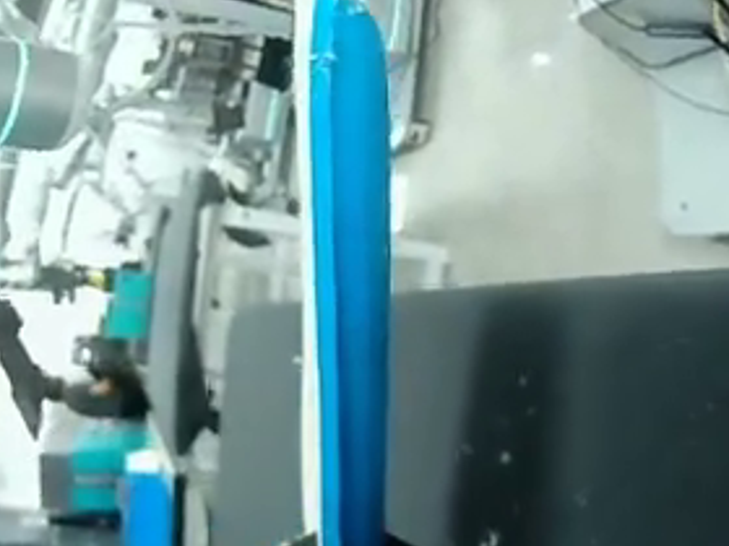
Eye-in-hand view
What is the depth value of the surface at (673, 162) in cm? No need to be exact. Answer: 84 cm
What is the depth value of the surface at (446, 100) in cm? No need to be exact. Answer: 174 cm
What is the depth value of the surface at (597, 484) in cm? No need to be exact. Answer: 16 cm
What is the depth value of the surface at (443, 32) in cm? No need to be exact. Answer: 181 cm
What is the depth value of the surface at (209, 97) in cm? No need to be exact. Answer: 387 cm
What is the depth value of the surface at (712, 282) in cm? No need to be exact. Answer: 14 cm
